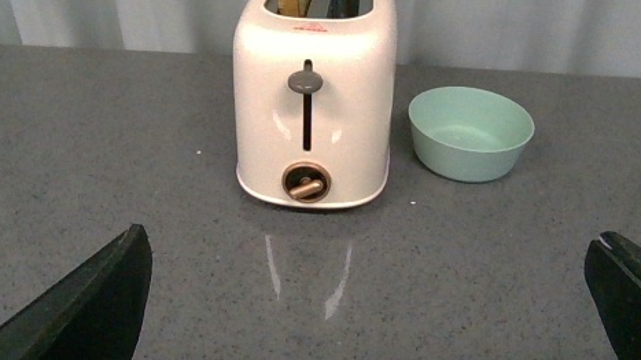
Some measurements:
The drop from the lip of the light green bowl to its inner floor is 1.6 inches.
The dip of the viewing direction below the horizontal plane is 36 deg.
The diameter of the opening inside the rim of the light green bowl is 4.6 inches.
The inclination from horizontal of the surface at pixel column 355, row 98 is 90 deg.
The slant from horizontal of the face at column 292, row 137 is 90 deg.
